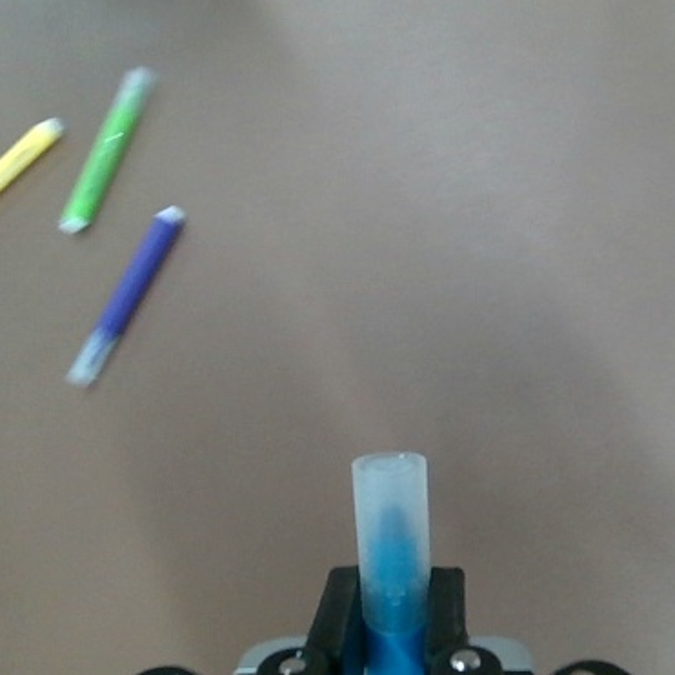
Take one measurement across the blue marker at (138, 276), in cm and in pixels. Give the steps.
Actual size ≈ 13.8 cm
Edge pixels: (78, 385), (176, 208)
Size in pixels = √((176 - 78)² + (385 - 208)²) = 202 px
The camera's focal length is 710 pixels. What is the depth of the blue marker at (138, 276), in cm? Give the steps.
Distance from the camera = focal length × actual size / size in pixels = 710 × 13.8 / 202 = 48.5 cm
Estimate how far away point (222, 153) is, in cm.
49.6
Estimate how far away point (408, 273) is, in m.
0.423
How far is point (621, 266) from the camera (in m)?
0.382
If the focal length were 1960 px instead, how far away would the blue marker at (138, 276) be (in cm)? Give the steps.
Distance from the camera = focal length × actual size / size in pixels = 1960 × 13.8 / 202 = 133.9 cm
